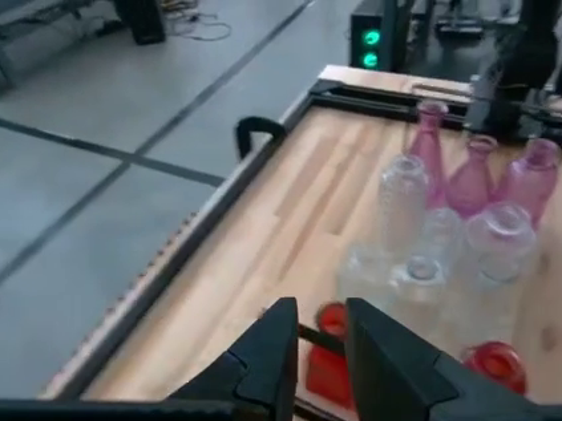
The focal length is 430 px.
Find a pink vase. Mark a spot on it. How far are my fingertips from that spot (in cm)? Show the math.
Where the fingertips would meet: at (327, 317), depth ≈ 11.0 cm
Pink vase: at (468, 190), depth ≈ 55.1 cm
Ahead = object depth − fingertip depth = 55.1 − 11.0 = 44.1 cm
Right of the fingertips ≈ 22.3 cm
Down from the fingertips ≈ -8.6 cm
Distance = √(ahead² + right² + down²) = √(44.1² + 22.3² + (-8.6)²) = 50.2 cm
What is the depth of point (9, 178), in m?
2.305
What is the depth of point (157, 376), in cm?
51.2
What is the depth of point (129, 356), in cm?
53.2
